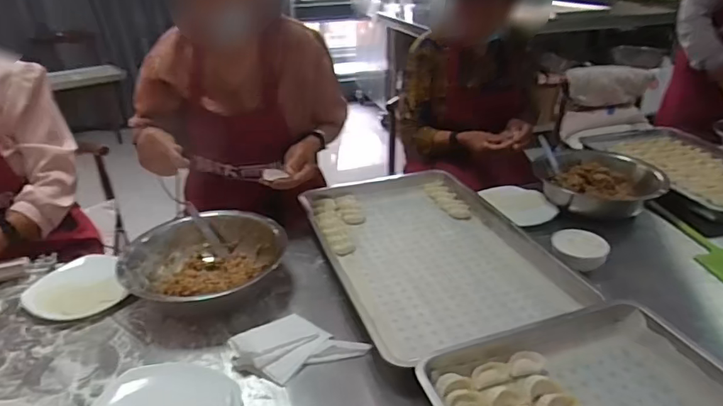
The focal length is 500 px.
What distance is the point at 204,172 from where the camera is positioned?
119.8 centimetres

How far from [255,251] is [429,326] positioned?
0.398 metres

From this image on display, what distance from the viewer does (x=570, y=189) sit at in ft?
3.889

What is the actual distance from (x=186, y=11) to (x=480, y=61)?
82.4 cm

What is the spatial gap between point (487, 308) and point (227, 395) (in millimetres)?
436

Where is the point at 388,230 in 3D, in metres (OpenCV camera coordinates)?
(0.060, 0.062, 1.102)

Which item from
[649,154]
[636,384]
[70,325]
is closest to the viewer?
[636,384]

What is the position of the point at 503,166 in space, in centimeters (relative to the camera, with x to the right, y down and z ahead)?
(38.2, -9.7, 134.1)

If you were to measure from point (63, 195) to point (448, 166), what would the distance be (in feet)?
3.333

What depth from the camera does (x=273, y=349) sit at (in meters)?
0.740

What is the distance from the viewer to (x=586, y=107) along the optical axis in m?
1.951

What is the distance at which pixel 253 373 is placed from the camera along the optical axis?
2.424 feet

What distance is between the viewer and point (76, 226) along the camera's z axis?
1189 millimetres

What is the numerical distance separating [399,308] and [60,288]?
23.77 inches

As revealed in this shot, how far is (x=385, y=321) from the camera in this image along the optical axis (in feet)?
2.702

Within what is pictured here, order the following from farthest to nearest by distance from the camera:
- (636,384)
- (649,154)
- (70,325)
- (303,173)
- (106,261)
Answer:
(649,154) > (303,173) > (106,261) > (70,325) > (636,384)

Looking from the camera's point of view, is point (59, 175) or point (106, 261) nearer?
point (106, 261)

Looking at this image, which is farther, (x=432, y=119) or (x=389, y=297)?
(x=432, y=119)

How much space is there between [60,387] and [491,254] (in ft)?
2.519

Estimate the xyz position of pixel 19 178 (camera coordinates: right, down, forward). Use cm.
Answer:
(-72.1, -5.2, 105.4)

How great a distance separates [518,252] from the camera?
99.0 cm

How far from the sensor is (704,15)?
1462mm

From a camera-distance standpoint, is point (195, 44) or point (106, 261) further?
point (195, 44)
